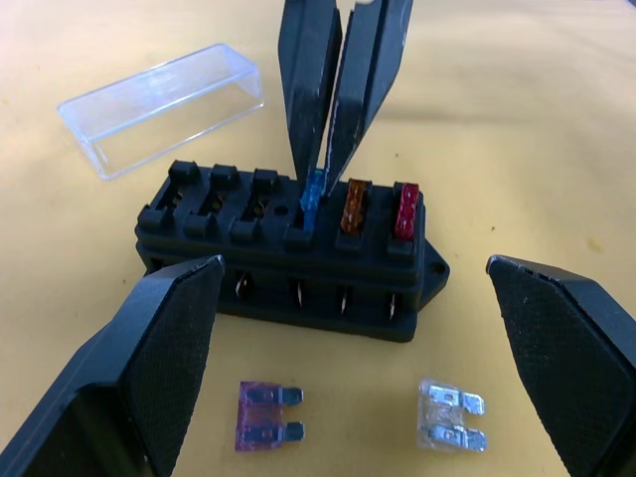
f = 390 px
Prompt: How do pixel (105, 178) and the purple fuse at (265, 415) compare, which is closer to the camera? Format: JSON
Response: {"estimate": "purple fuse at (265, 415)"}

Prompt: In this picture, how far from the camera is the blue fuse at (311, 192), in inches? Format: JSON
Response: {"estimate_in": 5.1}

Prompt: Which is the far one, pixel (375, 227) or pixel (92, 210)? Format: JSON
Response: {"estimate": "pixel (92, 210)"}

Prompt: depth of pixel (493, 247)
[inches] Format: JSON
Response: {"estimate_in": 6.2}

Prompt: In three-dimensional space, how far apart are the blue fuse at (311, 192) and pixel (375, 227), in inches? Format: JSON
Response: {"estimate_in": 0.9}

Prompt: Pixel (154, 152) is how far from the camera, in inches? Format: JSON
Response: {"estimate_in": 7.8}

